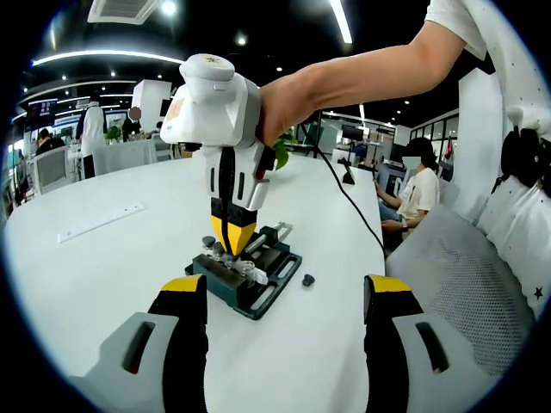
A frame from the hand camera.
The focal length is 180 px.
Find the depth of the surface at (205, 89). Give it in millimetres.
About 99 mm from the camera.

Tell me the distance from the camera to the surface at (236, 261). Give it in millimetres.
The surface at (236, 261) sits about 219 mm away.

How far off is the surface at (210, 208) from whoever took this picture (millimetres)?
Roughly 468 mm from the viewpoint.

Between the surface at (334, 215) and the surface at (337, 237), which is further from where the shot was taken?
The surface at (334, 215) is deeper.

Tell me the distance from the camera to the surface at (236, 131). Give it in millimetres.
Roughly 133 mm from the viewpoint.

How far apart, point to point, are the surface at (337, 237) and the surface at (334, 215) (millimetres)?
Looks like 135 mm.

